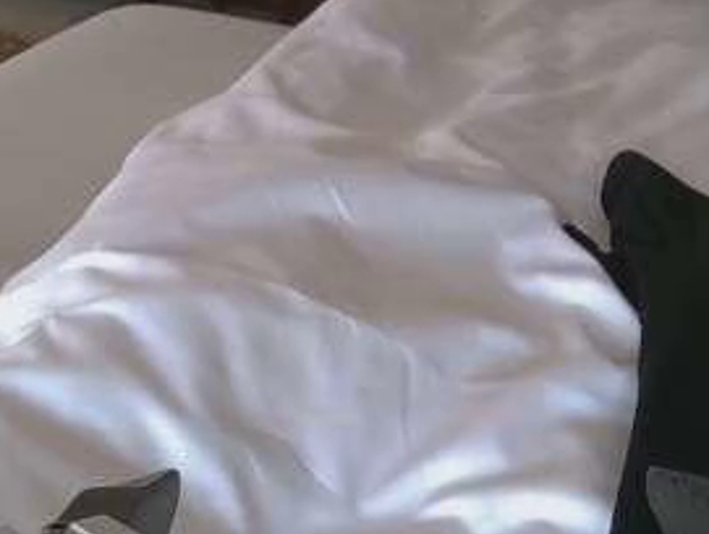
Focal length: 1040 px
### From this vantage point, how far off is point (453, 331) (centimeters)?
48.7 centimeters.

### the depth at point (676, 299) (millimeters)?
535 millimeters.

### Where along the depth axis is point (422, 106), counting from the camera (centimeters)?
83.2 centimeters.

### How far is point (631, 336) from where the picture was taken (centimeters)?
50.6 centimeters.

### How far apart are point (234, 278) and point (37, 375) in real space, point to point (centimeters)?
10.1 centimeters.

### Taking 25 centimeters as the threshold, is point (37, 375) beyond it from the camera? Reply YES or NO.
YES.

